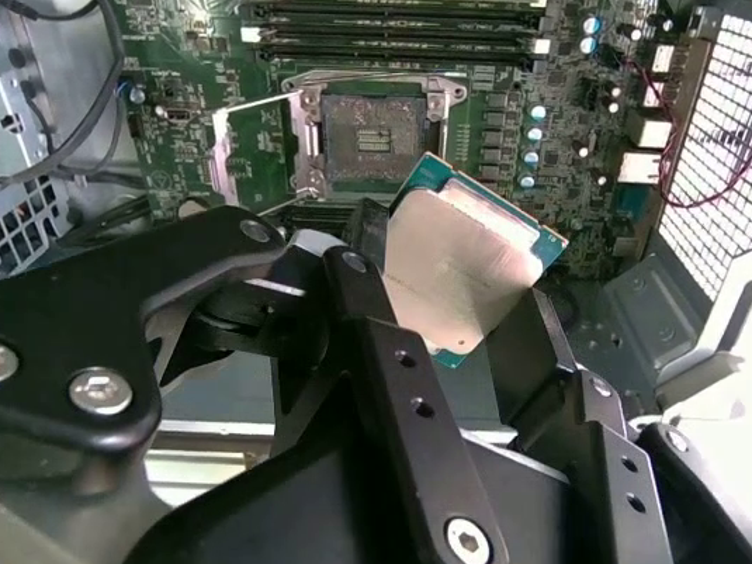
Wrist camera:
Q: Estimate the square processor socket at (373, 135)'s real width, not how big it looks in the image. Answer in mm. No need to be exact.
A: About 59 mm.
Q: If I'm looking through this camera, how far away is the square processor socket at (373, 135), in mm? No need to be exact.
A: Roughly 323 mm.
